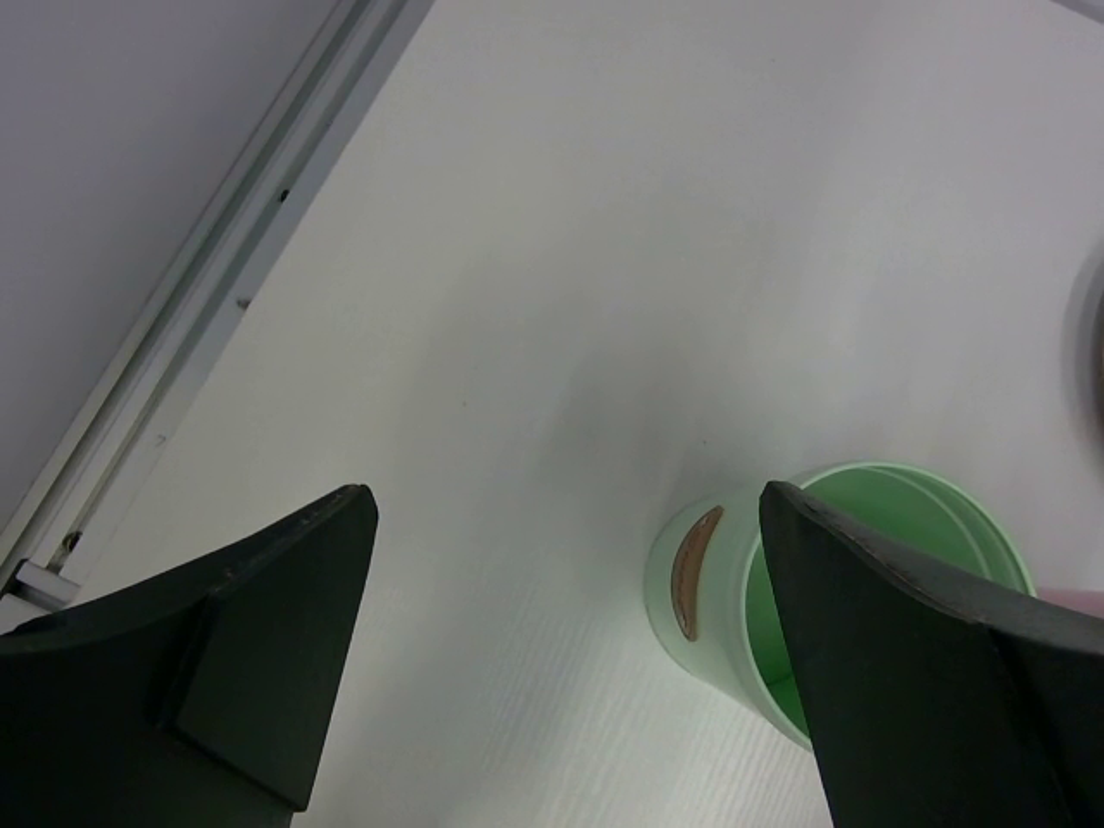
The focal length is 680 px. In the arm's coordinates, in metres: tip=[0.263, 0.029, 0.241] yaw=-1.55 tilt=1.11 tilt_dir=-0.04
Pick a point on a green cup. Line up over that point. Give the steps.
Green cup: at (716, 604)
Going straight down, the gripper lands at: (525, 548)
Error right in the picture: about 0.065 m
Error up in the picture: about -0.025 m
Picture right, in the arm's axes = (cos(yaw), sin(yaw)) = (cos(-1.55), sin(-1.55)) = (0.021, -1.000)
Picture up, in the arm's axes = (-sin(yaw), cos(yaw)) = (1.000, 0.021)
Move = error right * picture right + error up * picture up = 0.065 * (0.021, -1.000) + (-0.025) * (1.000, 0.021) = (-0.024, -0.066) m
New position = tip + move = (0.263, 0.029) + (-0.024, -0.066) = (0.239, -0.037) m
Distance to move = sqrt((-0.024)^2 + (-0.066)^2) = 0.070 m
Lined up before the move (within 0.02 m)? 0.070 >= 0.02, so no
